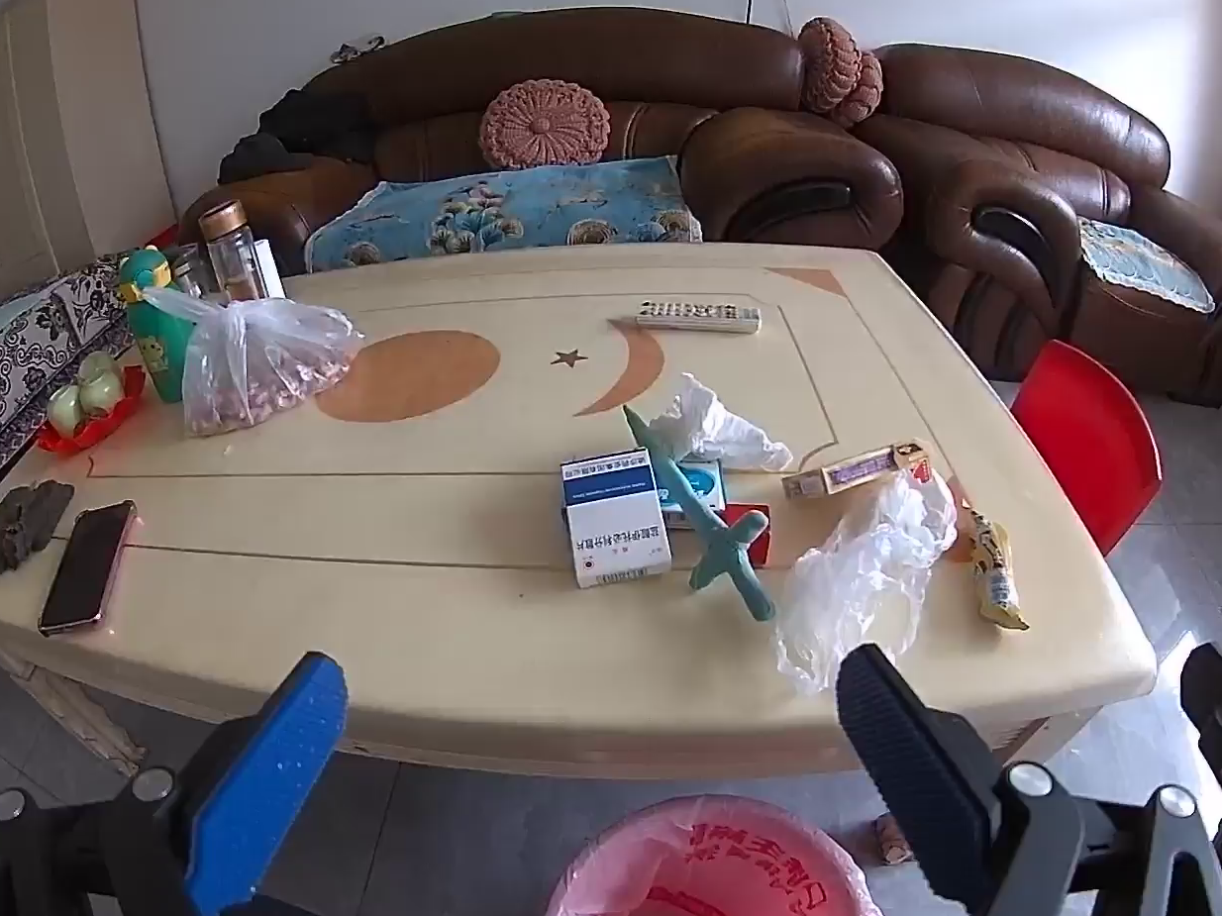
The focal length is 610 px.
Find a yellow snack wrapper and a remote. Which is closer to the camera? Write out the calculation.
Yellow snack wrapper: at (1000, 565), depth ~ 34.4 cm
Remote: at (701, 314), depth ~ 66.2 cm
Compare the depths: 34.4 < 66.2
Answer: yellow snack wrapper
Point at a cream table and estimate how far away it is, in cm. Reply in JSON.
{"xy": [417, 640], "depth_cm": 37.4}
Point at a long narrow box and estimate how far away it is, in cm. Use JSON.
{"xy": [853, 471], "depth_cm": 39.5}
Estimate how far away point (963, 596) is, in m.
0.366
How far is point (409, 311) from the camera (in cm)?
77.4
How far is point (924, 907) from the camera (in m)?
0.548
